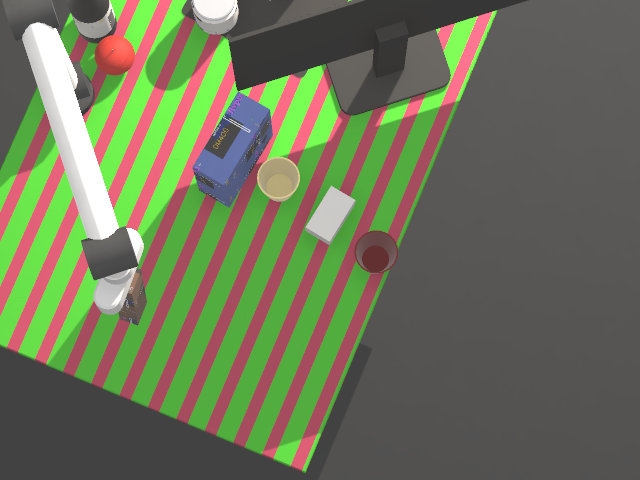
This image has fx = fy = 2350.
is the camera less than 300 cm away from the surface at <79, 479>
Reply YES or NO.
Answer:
NO.
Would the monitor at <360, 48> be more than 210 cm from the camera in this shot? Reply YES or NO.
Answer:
YES.
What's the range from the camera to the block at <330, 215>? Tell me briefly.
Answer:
Maybe 437 cm.
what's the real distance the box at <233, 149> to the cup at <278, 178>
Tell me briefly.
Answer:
roughly 23 cm
